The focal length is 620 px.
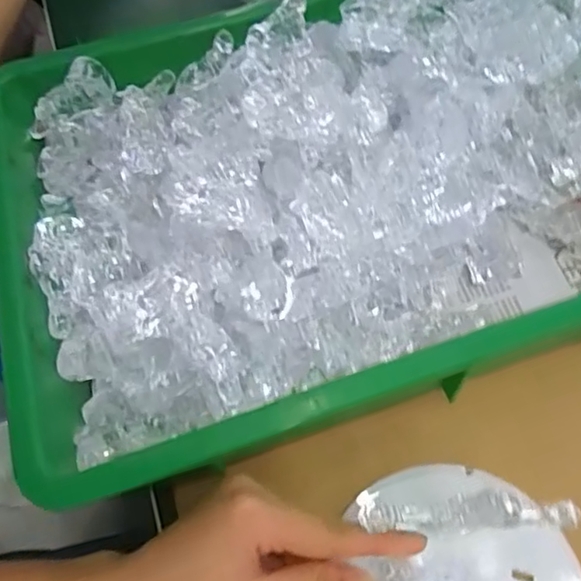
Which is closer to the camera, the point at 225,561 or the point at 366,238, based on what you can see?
the point at 225,561

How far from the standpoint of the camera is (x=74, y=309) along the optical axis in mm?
328

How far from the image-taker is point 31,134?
1.343 feet

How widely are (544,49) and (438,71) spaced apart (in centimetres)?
7.1

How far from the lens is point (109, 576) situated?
278mm

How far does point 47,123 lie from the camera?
400mm

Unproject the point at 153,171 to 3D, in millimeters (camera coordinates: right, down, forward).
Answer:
(-84, -75, 380)

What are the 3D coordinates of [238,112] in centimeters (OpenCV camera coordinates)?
(-3.1, -11.1, 37.6)

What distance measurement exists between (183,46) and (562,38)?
24.0 cm

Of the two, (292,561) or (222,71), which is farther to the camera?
(222,71)

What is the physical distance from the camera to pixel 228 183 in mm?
362

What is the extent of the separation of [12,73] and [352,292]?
25.1 centimetres

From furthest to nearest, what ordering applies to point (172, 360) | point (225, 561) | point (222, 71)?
point (222, 71) > point (172, 360) > point (225, 561)

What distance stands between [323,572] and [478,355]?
0.12 m

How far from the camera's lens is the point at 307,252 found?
1.152 ft

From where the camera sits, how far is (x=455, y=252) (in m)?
0.38

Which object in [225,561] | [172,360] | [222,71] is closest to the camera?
[225,561]

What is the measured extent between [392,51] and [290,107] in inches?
2.89

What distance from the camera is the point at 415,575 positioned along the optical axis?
0.31m

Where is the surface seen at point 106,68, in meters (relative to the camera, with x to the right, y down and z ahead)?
(-0.119, -0.145, 0.398)

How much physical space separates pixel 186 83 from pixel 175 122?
0.125 ft

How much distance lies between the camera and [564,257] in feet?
1.30

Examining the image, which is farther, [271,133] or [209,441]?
[271,133]
